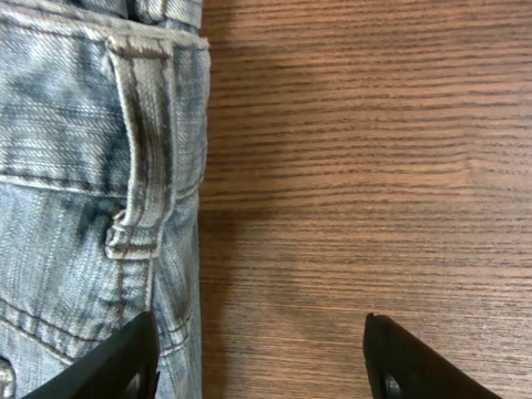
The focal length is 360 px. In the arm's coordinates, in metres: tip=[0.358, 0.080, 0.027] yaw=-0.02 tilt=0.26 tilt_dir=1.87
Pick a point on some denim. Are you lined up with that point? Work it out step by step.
Denim: pixel (47, 243)
Where the gripper would land: (278, 272)
Offset right in the picture ≈ -0.079 m
Offset up in the picture ≈ 0.013 m
Picture right, in the arm's axes = (cos(yaw), sin(yaw)) = (cos(-0.02), sin(-0.02)) = (1.000, -0.020)
Picture up, in the arm's axes = (-sin(yaw), cos(yaw)) = (0.020, 1.000)
Move = offset right × picture right + offset up × picture up = -0.079 × (1.000, -0.020) + 0.013 × (0.020, 1.000) = (-0.079, 0.015) m
Goal = tip + move = (0.358, 0.080) + (-0.079, 0.015) = (0.279, 0.095) m
Distance to move = √((-0.079)² + 0.015²) = 0.080 m
Lined up (within 0.02 m)? 0.080 ≥ 0.02, so no
